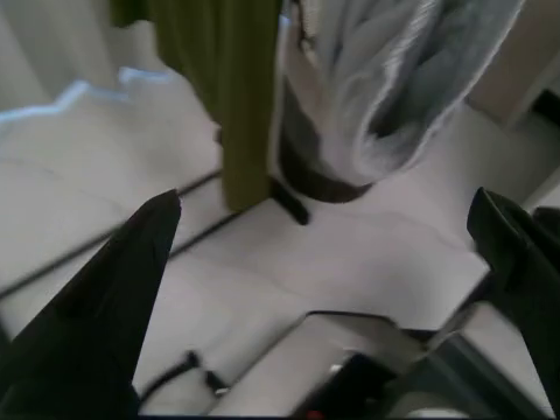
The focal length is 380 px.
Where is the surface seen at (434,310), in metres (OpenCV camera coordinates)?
(0.392, 0.256, 0.941)

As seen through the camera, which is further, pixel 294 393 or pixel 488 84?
pixel 488 84

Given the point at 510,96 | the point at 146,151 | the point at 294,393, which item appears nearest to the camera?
the point at 294,393

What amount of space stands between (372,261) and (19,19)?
108.6cm

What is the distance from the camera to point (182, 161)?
1116 mm

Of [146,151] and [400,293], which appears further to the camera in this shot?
[146,151]

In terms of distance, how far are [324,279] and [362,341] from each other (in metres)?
0.341

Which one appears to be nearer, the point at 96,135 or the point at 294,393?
the point at 294,393

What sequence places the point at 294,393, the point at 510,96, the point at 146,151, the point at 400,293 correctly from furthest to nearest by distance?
the point at 510,96
the point at 146,151
the point at 400,293
the point at 294,393

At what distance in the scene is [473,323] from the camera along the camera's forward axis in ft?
1.271

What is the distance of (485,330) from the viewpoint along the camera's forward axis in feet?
1.251

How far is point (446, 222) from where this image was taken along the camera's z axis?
1092 millimetres

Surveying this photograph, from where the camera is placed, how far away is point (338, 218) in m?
1.061

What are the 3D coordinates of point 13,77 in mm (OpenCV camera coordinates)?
(-724, -361, 1050)

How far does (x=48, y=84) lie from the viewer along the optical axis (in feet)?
3.658

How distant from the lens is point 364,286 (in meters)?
0.959

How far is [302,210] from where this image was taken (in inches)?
40.73

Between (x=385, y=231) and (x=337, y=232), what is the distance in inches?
5.45

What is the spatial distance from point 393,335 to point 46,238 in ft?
2.750

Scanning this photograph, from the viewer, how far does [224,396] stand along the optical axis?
1.881ft

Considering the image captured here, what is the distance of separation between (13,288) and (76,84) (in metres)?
0.653

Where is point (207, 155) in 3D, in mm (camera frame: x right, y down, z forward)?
(-215, -161, 1137)

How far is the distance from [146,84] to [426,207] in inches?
38.58
